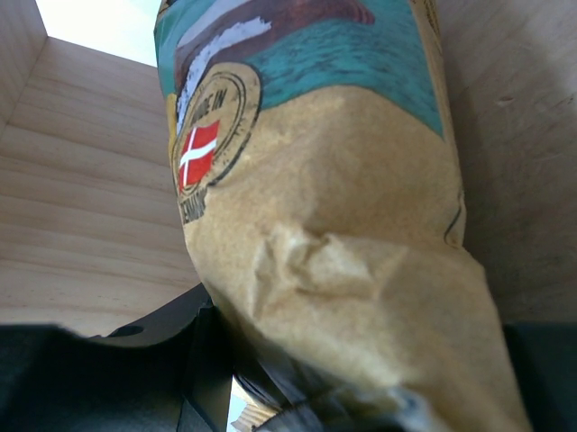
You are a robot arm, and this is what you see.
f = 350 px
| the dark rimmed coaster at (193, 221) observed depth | dark rimmed coaster not found |
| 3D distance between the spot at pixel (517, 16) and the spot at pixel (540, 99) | 3 cm |
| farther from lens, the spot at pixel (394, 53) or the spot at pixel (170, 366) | the spot at pixel (394, 53) |
